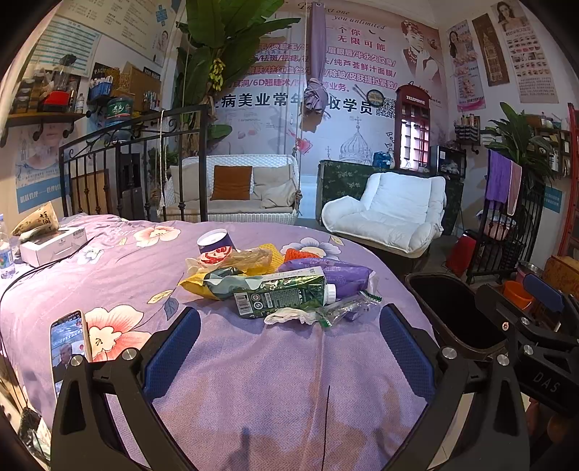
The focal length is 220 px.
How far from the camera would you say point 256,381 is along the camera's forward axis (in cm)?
18.4

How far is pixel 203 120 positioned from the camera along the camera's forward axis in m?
0.855

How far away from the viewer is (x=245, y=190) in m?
1.911

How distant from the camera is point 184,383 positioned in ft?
0.549

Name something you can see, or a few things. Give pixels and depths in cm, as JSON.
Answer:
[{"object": "wrappers", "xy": [347, 308], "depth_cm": 26.5}, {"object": "bedspread", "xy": [253, 380], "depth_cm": 18.5}, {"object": "carton", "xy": [280, 295], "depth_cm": 27.1}]

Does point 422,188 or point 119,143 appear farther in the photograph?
point 422,188

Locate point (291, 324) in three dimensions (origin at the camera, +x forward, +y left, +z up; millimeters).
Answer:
(270, -1, -103)

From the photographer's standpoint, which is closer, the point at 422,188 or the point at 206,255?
the point at 206,255

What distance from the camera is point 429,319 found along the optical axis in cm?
34.0

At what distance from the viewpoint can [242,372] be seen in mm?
193

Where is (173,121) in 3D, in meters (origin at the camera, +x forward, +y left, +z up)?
(2.106, 1.410, 1.462)

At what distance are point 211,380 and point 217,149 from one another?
2.816 metres

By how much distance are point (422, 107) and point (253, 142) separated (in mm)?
2277

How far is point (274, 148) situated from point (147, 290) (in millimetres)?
2527

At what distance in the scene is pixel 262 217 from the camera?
1.511 meters

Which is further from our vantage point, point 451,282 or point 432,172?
point 432,172

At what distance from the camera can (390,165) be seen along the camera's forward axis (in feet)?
7.905

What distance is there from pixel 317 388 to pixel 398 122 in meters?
3.025
